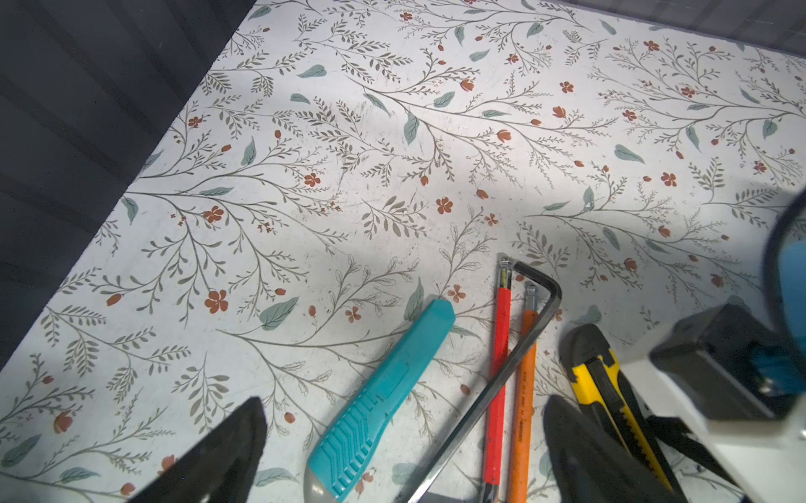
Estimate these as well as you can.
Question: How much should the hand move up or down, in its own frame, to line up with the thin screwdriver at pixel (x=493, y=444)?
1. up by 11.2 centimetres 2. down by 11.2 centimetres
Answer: 2. down by 11.2 centimetres

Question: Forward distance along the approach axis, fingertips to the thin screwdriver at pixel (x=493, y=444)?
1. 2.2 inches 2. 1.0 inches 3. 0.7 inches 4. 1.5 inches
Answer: 1. 2.2 inches

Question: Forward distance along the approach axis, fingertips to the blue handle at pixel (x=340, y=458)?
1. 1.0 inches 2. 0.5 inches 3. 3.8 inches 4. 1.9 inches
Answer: 4. 1.9 inches

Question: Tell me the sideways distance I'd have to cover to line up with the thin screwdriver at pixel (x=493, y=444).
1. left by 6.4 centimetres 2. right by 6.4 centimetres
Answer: 2. right by 6.4 centimetres

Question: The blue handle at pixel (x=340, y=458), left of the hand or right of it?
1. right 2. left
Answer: 2. left

